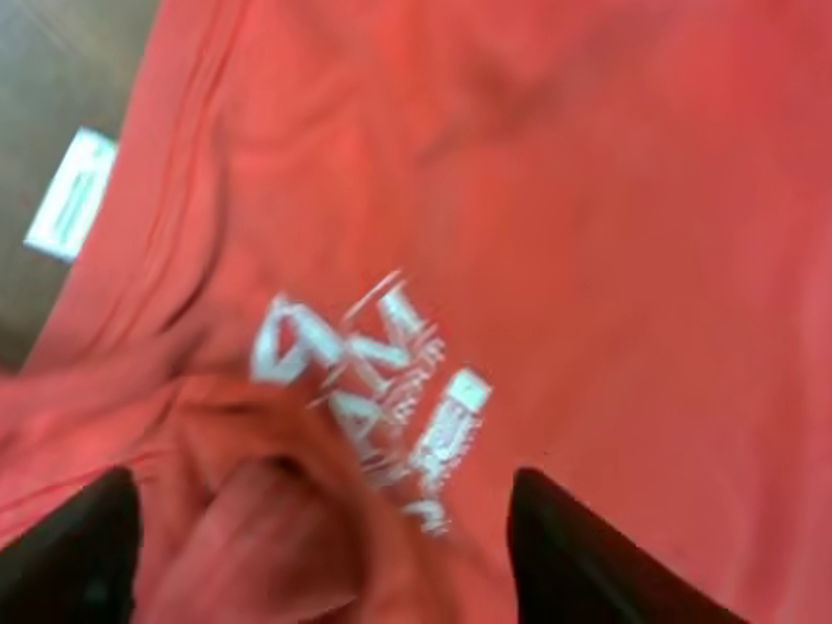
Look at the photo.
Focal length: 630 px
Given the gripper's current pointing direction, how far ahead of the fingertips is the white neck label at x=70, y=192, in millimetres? About 99 mm
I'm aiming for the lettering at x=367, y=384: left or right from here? Right
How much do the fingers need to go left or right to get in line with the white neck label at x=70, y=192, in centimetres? Left 7.3 cm
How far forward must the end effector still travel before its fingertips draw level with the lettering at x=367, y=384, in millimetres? About 99 mm
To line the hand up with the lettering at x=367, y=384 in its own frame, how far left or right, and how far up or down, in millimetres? Right 13 mm, down 49 mm
